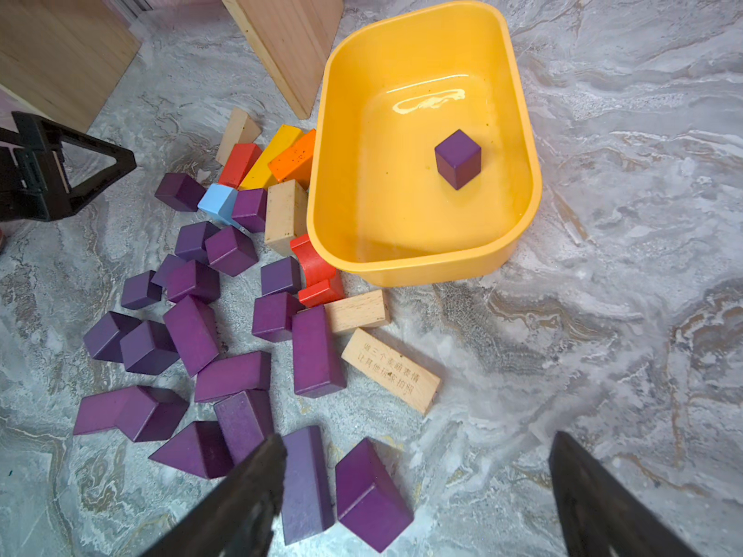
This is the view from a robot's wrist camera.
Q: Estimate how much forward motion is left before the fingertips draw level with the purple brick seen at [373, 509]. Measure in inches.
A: 1.9
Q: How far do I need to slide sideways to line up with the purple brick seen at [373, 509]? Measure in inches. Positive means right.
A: -1.0
